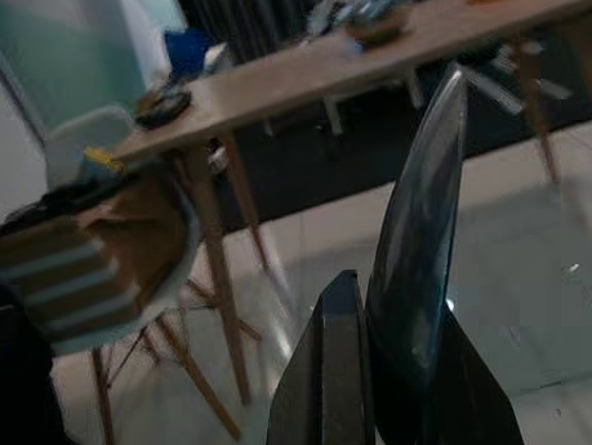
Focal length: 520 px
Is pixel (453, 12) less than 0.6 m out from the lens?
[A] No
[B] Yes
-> A
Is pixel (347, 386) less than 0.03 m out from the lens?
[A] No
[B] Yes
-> A
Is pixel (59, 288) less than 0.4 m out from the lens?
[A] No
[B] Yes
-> A
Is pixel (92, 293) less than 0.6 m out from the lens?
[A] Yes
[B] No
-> B
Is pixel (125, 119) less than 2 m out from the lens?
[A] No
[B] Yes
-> B
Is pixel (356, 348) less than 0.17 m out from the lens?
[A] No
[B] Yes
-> B
